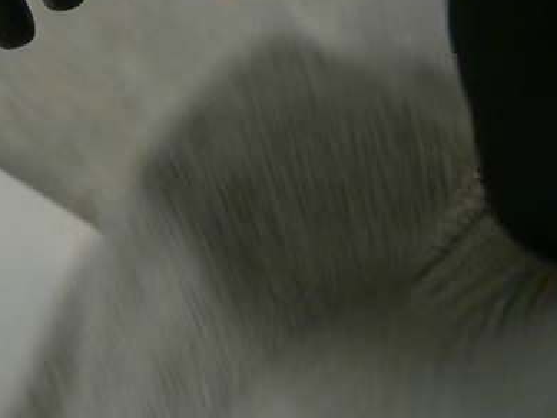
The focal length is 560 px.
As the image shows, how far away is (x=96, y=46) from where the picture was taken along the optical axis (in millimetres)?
494

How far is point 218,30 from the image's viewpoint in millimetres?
520

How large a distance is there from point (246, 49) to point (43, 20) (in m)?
0.188

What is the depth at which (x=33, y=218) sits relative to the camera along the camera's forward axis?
47.6 centimetres

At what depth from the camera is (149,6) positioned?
0.496 meters

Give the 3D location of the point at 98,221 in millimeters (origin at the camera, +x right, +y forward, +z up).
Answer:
(-178, 543, -12)

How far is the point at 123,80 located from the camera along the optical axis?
51.0cm

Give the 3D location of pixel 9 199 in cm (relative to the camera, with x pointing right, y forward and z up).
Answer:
(-23.3, 46.7, 0.8)

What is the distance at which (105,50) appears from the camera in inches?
19.59

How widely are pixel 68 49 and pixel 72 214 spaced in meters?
0.154

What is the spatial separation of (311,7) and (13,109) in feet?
0.977

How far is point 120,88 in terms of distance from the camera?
511 millimetres

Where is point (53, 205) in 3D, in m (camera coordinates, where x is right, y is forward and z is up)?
(-0.209, 0.508, 0.003)

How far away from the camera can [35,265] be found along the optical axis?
460 mm

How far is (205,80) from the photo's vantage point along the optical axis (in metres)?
0.525
